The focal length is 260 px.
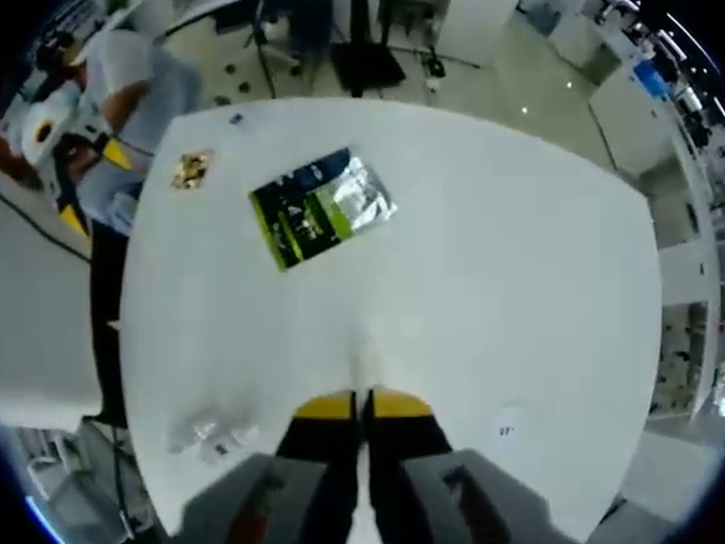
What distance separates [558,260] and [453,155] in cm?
22.5

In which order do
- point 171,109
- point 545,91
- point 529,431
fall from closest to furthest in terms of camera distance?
point 529,431
point 171,109
point 545,91

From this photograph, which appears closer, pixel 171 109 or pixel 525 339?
pixel 525 339

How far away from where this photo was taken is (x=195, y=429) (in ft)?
0.757

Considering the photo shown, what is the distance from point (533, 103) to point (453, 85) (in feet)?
2.195

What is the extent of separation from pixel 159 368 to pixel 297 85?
1.531 metres

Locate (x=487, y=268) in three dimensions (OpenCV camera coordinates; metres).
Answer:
(0.160, -0.004, 0.307)

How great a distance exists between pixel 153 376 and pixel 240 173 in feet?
1.050

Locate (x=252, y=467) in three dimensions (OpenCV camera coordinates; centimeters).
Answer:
(-2.9, 5.1, 4.9)

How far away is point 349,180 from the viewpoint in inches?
12.36

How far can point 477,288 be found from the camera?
302 millimetres

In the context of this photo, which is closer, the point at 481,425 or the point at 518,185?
the point at 481,425

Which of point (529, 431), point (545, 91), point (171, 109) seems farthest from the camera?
point (545, 91)

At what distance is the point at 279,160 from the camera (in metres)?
0.316

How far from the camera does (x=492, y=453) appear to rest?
0.875 ft

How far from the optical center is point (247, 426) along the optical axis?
0.244 m

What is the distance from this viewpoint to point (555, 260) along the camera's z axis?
12.41 inches

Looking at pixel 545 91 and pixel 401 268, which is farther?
pixel 545 91

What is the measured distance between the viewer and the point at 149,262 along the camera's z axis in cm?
28.6

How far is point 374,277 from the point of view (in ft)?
0.977

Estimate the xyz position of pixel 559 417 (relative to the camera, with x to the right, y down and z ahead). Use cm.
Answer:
(31.6, 23.3, 27.7)

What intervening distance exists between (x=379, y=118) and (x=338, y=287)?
25.2cm

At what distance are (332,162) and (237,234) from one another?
0.499 feet
